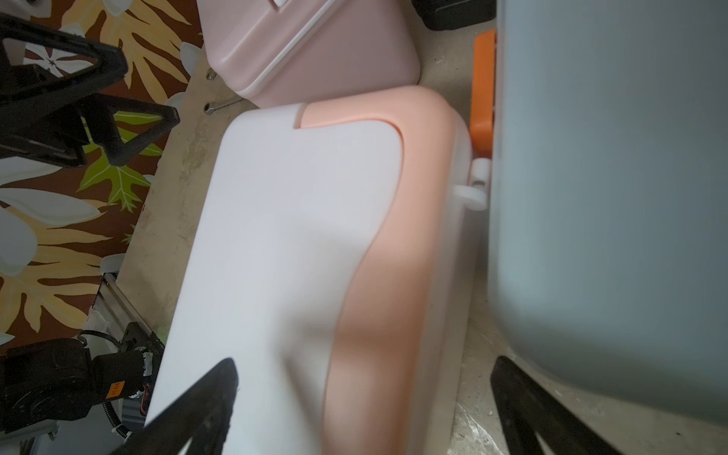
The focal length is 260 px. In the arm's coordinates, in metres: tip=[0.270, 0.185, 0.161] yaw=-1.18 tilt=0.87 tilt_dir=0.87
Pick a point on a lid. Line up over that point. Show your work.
Lid: pixel (251, 30)
Where the gripper would land: (363, 372)
Offset right in the picture ~ -0.089 m
Offset up in the picture ~ 0.200 m
Picture right, in the arm's axes = (cos(yaw), sin(yaw)) = (cos(-1.18), sin(-1.18)) = (0.381, -0.925)
Picture up, in the arm's axes = (-sin(yaw), cos(yaw)) = (0.925, 0.381)
Move = offset right * picture right + offset up * picture up = -0.089 * (0.381, -0.925) + 0.200 * (0.925, 0.381) = (0.151, 0.159) m
Goal = tip + move = (0.270, 0.185) + (0.151, 0.159) = (0.421, 0.344) m
Length of the move = sqrt(0.151**2 + 0.159**2) = 0.219 m
Lined up before the move (within 0.02 m)? 0.219 >= 0.02, so no
